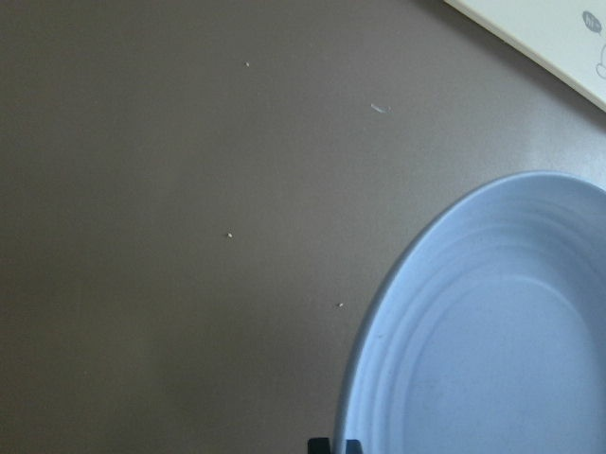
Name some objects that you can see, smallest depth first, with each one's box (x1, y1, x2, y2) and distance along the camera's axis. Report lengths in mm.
light blue plate: [335, 172, 606, 454], 198 mm
white board: [446, 0, 606, 111], 366 mm

